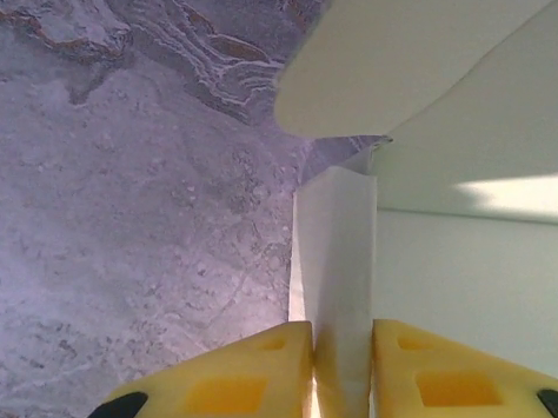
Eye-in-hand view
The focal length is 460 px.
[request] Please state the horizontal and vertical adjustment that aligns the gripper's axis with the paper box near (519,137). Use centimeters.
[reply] Shift 3.7 centimeters to the right and 3.7 centimeters up.
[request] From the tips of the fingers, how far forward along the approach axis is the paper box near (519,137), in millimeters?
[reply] 22 millimeters along the approach axis.
